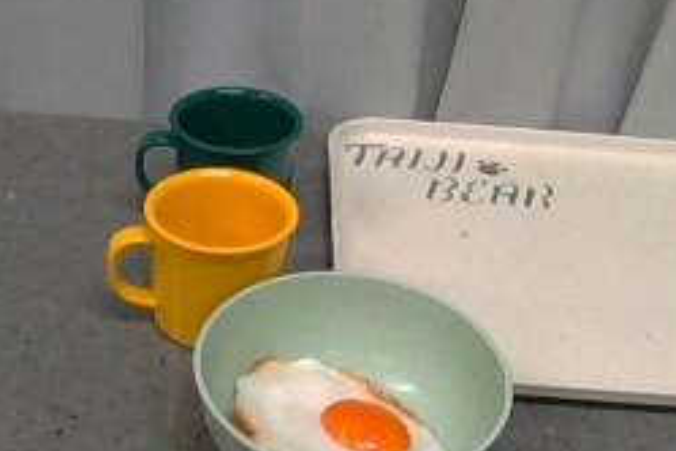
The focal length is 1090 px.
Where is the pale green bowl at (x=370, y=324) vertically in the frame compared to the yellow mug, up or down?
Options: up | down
down

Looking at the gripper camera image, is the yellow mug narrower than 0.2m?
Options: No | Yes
Yes

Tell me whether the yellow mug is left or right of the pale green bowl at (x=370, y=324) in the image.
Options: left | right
left

